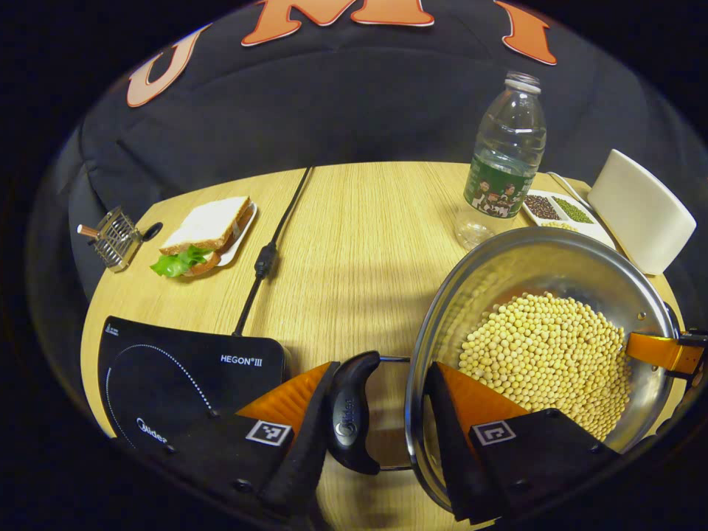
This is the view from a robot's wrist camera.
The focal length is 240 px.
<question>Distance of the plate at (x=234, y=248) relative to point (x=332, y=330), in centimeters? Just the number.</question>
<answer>17.7</answer>
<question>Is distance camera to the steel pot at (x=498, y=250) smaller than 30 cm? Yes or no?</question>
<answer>Yes</answer>
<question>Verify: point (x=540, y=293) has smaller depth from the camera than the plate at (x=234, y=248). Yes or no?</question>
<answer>Yes</answer>
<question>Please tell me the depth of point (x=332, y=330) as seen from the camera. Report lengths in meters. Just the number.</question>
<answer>0.196</answer>
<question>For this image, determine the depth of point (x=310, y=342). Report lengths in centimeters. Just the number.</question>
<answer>19.0</answer>
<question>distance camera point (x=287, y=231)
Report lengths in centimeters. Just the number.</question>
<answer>29.7</answer>
